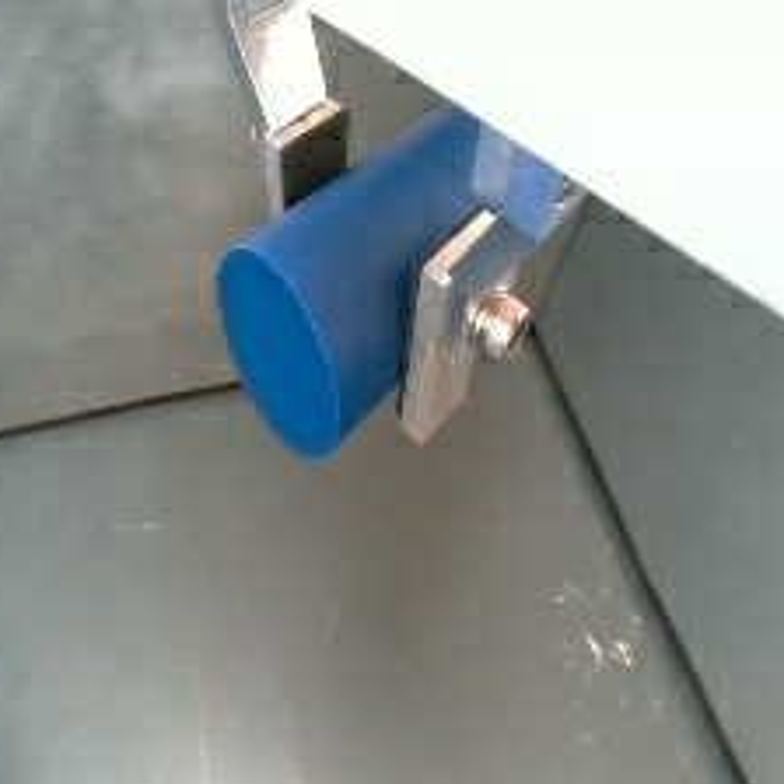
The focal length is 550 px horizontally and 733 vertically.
Input: So how far away from us is the round silver screw at (498, 323) in this picture? Report lengths in millimeters. A rough figure will do. Tell me briefly.
Output: Roughly 111mm.
Input: What's the actual width across the round silver screw at (498, 323)? Report lengths in millimeters. A rough figure will do. Tell me briefly.
Output: Close to 11mm.
